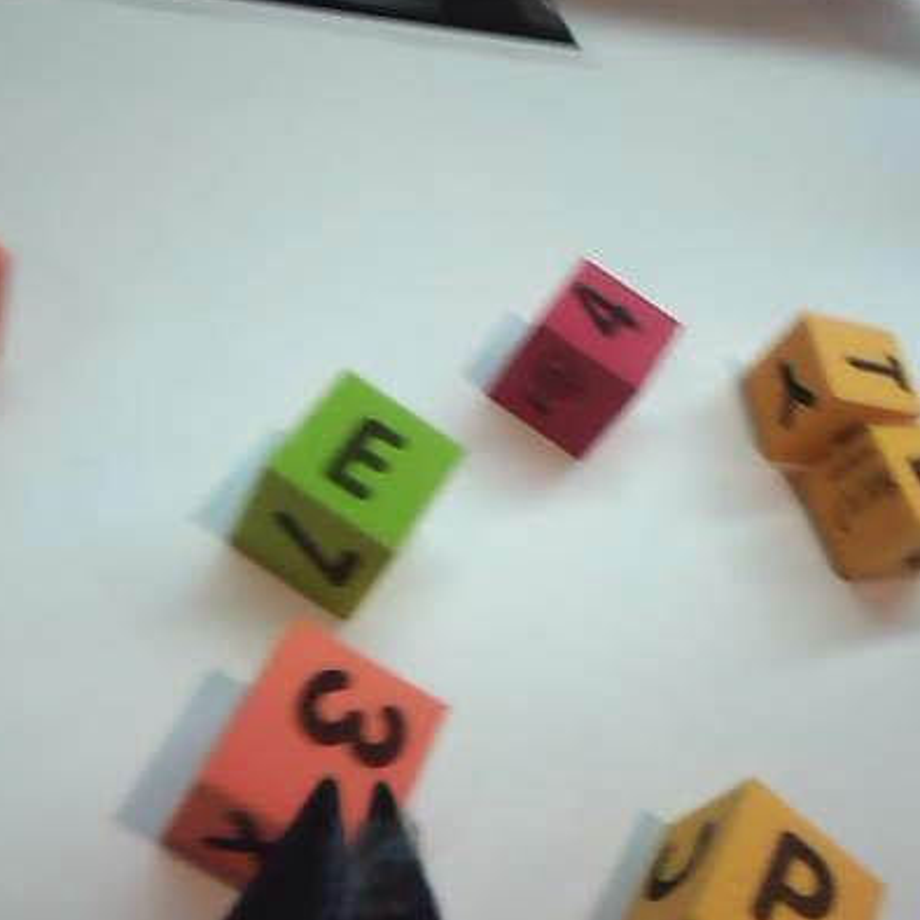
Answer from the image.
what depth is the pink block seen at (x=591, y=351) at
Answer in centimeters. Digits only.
40.8
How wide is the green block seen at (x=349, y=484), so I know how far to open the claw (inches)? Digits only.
1.8
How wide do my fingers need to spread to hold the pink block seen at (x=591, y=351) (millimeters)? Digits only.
46
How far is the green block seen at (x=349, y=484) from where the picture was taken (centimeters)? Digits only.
33.0
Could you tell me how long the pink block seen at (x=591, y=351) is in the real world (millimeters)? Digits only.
69
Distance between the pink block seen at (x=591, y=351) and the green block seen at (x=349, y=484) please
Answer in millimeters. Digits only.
125
